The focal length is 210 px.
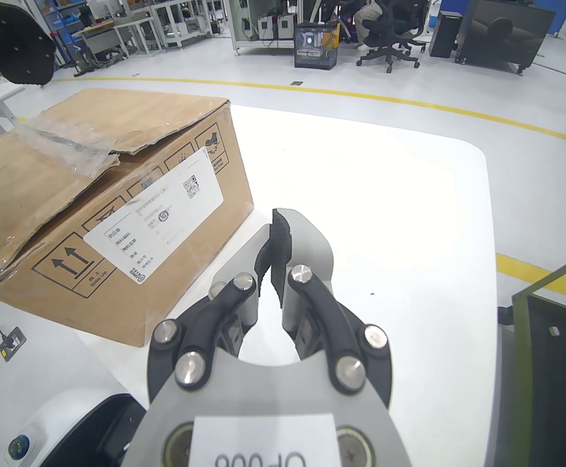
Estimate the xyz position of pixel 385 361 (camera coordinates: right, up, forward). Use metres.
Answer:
(0.035, -0.043, 0.065)

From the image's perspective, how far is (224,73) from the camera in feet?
8.672

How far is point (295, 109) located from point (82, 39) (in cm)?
500.2

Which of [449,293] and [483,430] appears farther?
[449,293]

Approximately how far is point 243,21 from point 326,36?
140.6 cm

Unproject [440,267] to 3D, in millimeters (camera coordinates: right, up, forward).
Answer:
(202, -50, 248)

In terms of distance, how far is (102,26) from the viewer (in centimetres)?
366.6

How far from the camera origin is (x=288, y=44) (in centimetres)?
270.7

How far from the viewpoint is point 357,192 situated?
1.113 ft

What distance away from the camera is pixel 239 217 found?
12.33 inches

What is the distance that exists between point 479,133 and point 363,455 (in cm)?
214.9

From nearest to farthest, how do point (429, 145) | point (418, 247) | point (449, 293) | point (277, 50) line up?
point (449, 293) → point (418, 247) → point (429, 145) → point (277, 50)

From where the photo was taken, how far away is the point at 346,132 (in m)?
0.445

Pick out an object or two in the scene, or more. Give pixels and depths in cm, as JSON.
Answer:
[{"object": "closed brown cardboard box", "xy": [102, 194], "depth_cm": 14.9}, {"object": "white label", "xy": [154, 221], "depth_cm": 19.3}]

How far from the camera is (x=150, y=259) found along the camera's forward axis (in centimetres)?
20.4

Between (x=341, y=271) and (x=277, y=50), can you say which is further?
(x=277, y=50)

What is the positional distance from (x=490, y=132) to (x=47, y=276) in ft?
7.530

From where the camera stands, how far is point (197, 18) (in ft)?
13.048
